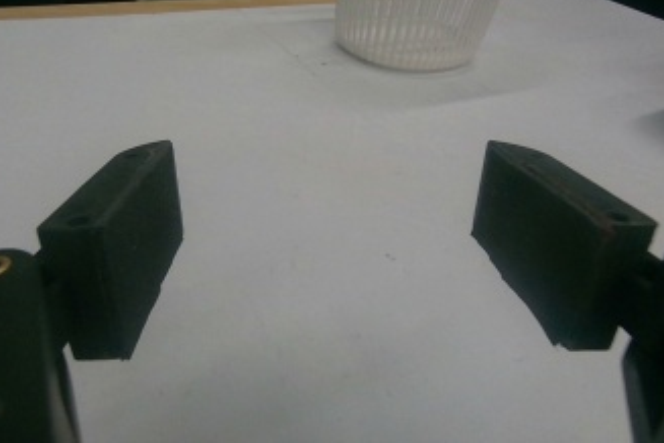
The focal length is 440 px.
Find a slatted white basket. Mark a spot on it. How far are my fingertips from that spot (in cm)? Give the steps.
Where the fingertips would meet: pixel (326, 180), depth: about 10.8 cm
Slatted white basket: pixel (415, 1), depth: about 30.7 cm
Forward = object depth - fingertip depth = 30.7 - 10.8 = 19.9 cm
Right of the fingertips: about 7.1 cm
Down from the fingertips: about -13.4 cm
Total distance = sqrt(forward^2 + right^2 + down^2) = sqrt(19.9^2 + 7.1^2 + (-13.4)^2) = 25.0 cm
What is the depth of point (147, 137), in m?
0.242
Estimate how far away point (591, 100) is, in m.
0.350
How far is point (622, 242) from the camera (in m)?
0.076
